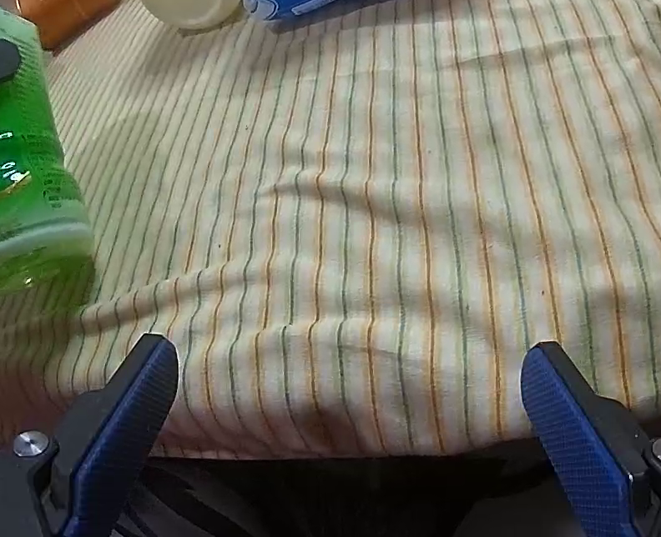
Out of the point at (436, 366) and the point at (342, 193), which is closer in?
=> Closer: the point at (436, 366)
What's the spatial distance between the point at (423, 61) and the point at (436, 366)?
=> 13.7 centimetres or so.
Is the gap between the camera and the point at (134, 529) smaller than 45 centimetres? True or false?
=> true
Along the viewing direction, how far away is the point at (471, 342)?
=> Approximately 14.5 centimetres.
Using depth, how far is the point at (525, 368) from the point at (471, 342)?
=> About 3.4 centimetres apart.
